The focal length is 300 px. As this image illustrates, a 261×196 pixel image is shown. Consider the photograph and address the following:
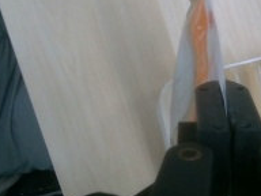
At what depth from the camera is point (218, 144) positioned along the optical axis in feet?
0.252

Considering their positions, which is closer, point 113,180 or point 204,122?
point 204,122

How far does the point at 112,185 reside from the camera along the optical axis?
387mm

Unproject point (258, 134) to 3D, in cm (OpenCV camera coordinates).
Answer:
(3.4, 1.0, 7.4)

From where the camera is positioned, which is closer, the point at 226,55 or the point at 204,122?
the point at 204,122

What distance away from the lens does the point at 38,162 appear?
0.490m

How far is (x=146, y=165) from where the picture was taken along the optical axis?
380mm

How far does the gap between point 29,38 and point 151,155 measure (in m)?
0.212

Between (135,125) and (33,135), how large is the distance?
0.568ft

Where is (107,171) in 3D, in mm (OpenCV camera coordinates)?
(-26, 92, 388)

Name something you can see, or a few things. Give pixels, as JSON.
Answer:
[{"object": "pouch", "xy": [196, 36]}]

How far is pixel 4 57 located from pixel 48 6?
0.124 metres

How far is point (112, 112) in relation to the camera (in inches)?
15.13

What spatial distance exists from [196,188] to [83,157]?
345 millimetres

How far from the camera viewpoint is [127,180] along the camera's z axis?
384mm

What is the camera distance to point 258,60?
33.0 centimetres

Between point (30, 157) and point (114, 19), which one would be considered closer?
point (114, 19)

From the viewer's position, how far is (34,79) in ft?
1.308
